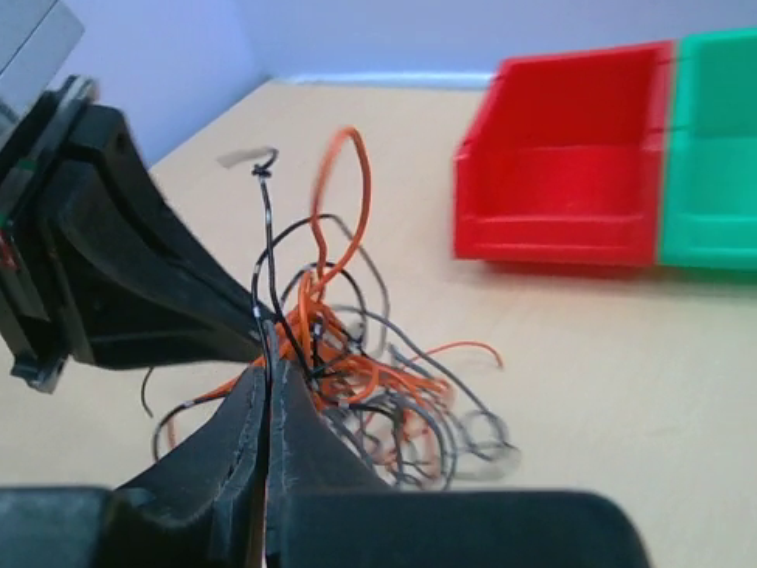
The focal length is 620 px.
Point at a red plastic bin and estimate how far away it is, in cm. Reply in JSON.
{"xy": [559, 162], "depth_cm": 48.6}
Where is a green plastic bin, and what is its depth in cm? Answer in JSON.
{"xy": [720, 219], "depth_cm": 32.8}
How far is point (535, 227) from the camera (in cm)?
37.9
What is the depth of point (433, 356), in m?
0.39
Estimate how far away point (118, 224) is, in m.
0.21
